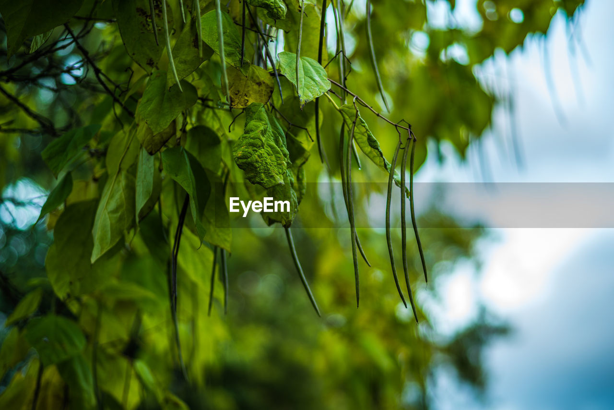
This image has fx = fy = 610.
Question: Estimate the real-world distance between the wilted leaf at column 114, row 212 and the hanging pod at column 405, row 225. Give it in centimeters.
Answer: 45.9 cm

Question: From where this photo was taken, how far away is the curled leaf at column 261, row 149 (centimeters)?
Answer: 79.0 cm

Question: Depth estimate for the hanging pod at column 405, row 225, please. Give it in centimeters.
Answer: 85.9 cm

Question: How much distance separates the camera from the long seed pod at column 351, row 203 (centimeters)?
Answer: 85.9 cm

